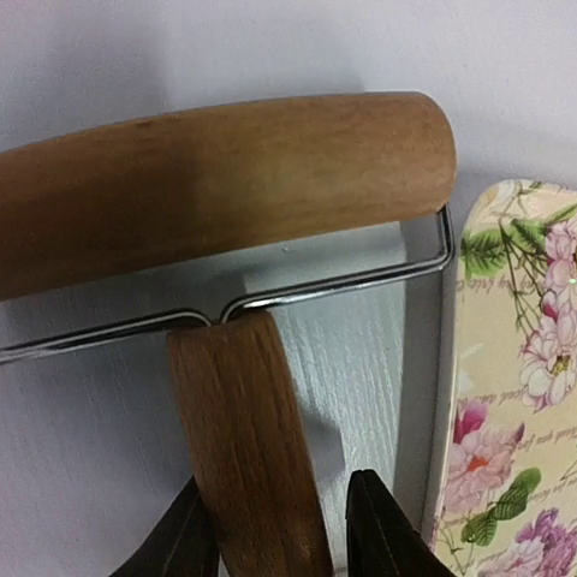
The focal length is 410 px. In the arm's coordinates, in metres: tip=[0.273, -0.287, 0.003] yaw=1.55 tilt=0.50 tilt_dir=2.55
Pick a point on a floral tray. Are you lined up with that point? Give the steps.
Floral tray: pixel (565, 313)
Going straight down, the gripper lands at: (288, 488)
Error right in the picture: about 0.103 m
Error up in the picture: about 0.039 m
Picture right, in the arm's axes = (cos(yaw), sin(yaw)) = (cos(1.55), sin(1.55)) = (0.021, 1.000)
Picture up, in the arm's axes = (-sin(yaw), cos(yaw)) = (-1.000, 0.021)
Move = error right * picture right + error up * picture up = 0.103 * (0.021, 1.000) + 0.039 * (-1.000, 0.021) = (-0.037, 0.104) m
New position = tip + move = (0.273, -0.287) + (-0.037, 0.104) = (0.236, -0.183) m
Length of the move = sqrt((-0.037)^2 + 0.104^2) = 0.110 m
Lined up (within 0.02 m)? 0.110 >= 0.02, so no
